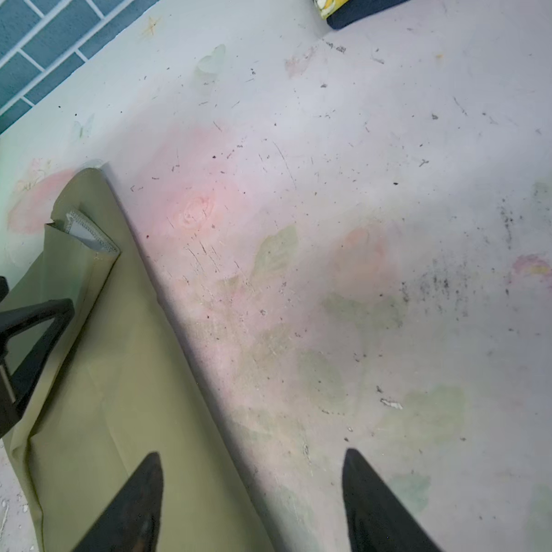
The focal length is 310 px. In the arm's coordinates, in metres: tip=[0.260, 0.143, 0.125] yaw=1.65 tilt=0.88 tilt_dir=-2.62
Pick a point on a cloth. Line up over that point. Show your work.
Cloth: at (116, 405)
Going straight down, the gripper lands at: (331, 423)
Error right in the picture ~ -0.180 m
Error up in the picture ~ 0.005 m
Picture right, in the arm's axes = (cos(yaw), sin(yaw)) = (cos(1.65), sin(1.65)) = (-0.079, 0.997)
Picture up, in the arm's axes = (-sin(yaw), cos(yaw)) = (-0.997, -0.079)
Move = error right * picture right + error up * picture up = -0.180 * (-0.079, 0.997) + 0.005 * (-0.997, -0.079) = (0.009, -0.180) m
New position = tip + move = (0.260, 0.143) + (0.009, -0.180) = (0.269, -0.037) m
Distance to move = sqrt(0.009**2 + (-0.180)**2) = 0.180 m
Lined up to begin with (within 0.02 m)? 0.180 >= 0.02, so no
